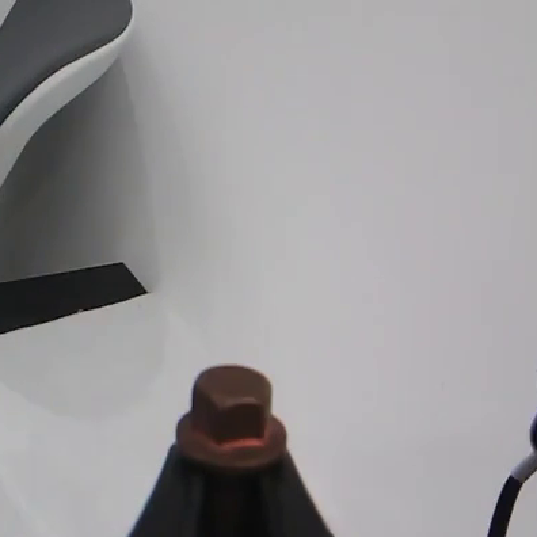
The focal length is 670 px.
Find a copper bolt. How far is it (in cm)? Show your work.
Pixel: (231, 430)
Edge pixels: (231, 366), (231, 468)
Span in the image = 468 − 366 = 102 px
Real span ≈ 1.6 cm
Distance from the camera = focal length × real span / span in the image = 670 × 1.6 / 102 = 10.5 cm
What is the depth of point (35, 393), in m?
0.508
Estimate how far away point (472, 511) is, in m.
0.508
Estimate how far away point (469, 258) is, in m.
0.486
